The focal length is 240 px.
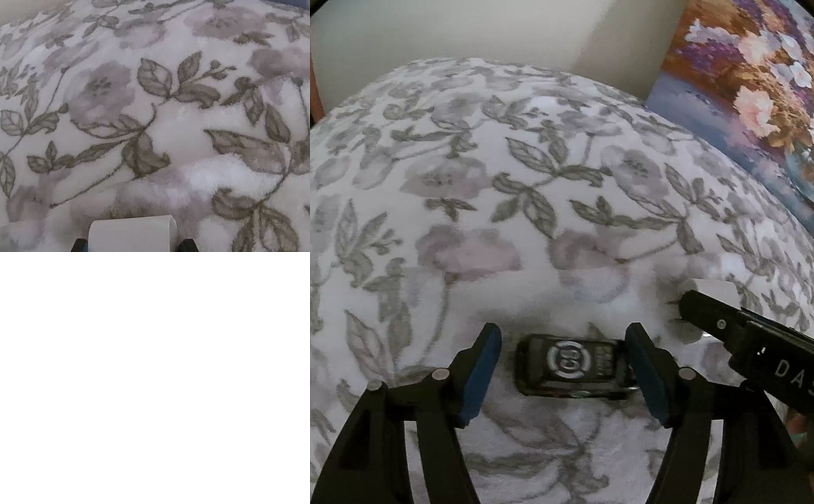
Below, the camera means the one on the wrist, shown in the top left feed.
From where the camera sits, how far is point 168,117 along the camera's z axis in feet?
0.534

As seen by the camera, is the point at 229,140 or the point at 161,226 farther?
the point at 229,140

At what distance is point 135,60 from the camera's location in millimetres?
206

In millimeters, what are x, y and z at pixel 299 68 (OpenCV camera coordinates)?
(115, -52, 163)

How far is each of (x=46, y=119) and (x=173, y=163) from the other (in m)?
0.122

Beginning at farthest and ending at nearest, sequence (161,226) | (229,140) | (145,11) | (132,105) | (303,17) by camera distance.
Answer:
1. (145,11)
2. (303,17)
3. (132,105)
4. (229,140)
5. (161,226)

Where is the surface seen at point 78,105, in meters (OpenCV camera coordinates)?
(-0.063, -0.019, 0.192)

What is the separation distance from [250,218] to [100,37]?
0.222 meters

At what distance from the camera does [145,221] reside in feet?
0.342

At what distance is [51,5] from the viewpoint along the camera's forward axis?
0.359m

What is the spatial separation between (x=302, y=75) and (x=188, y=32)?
0.106 m

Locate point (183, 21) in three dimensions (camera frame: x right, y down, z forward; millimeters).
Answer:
(30, -106, 223)

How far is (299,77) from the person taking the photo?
0.157 meters

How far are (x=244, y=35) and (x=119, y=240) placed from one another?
19.2cm

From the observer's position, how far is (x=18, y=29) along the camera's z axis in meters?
0.349

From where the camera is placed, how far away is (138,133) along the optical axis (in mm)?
161

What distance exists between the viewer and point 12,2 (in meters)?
0.391

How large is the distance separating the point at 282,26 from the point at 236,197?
17.5cm

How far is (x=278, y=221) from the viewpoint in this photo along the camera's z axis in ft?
0.361

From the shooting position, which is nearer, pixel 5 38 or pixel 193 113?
pixel 193 113

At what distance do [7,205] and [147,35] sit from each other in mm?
196

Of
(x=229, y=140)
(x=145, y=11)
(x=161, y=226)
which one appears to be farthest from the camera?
(x=145, y=11)

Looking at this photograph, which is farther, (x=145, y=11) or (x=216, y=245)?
(x=145, y=11)
